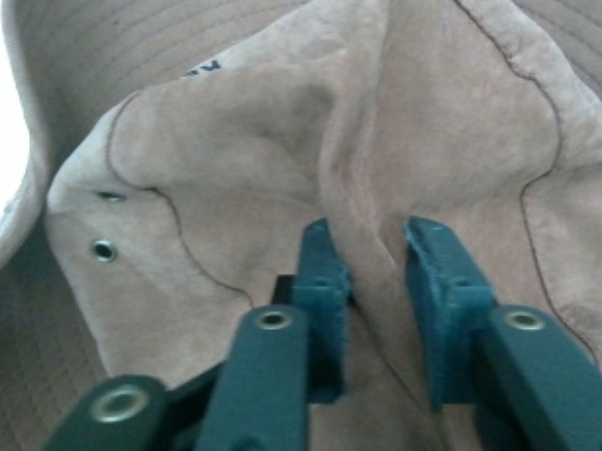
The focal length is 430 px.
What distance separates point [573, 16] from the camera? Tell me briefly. Roughly 6 in from the viewpoint.
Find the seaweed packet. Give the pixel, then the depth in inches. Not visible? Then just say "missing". missing
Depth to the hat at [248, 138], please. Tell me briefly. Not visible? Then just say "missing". The hat at [248, 138] sits about 5 in away.
